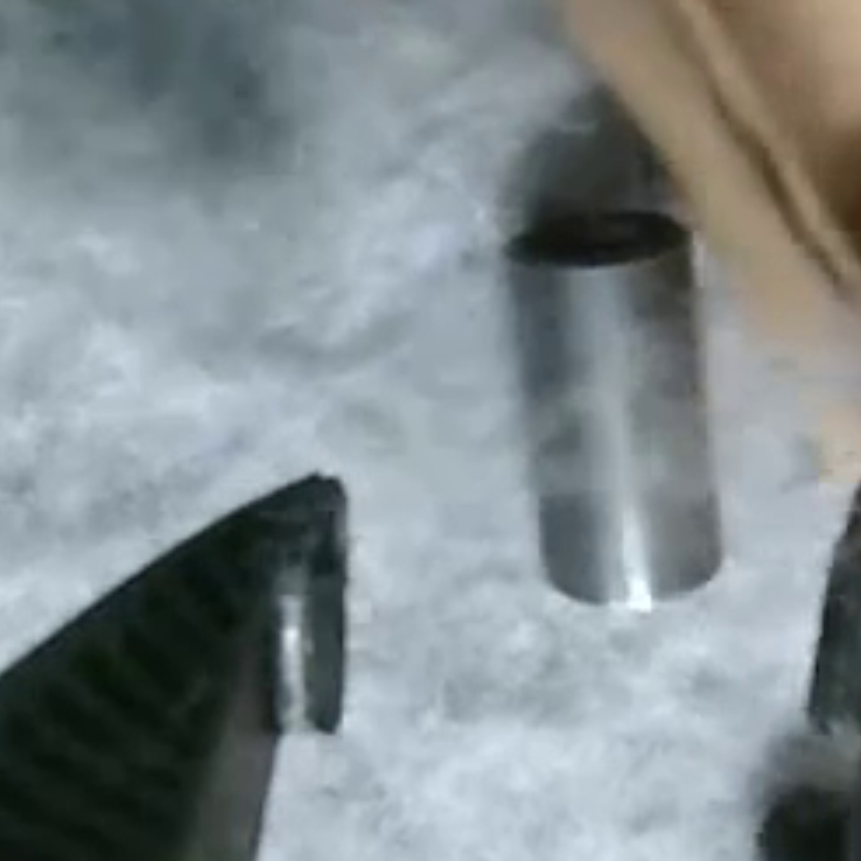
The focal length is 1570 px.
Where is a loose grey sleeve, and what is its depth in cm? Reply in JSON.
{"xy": [610, 407], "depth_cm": 15.2}
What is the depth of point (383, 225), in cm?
15.1
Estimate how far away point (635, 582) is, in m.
0.155
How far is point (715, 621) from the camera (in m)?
0.170
